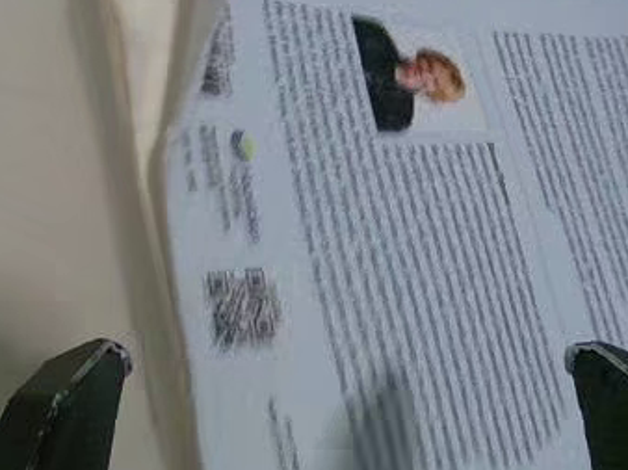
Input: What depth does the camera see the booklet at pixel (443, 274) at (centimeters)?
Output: Approx. 18.6 centimeters.
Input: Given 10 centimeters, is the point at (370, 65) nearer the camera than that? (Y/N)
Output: N.
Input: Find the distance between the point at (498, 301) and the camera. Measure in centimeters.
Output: Approx. 19.3 centimeters.
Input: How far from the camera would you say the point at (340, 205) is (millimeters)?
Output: Approx. 179 millimeters.
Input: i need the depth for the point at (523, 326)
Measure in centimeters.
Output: Approx. 19.5 centimeters.
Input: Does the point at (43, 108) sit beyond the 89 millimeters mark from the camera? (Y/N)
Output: Y.
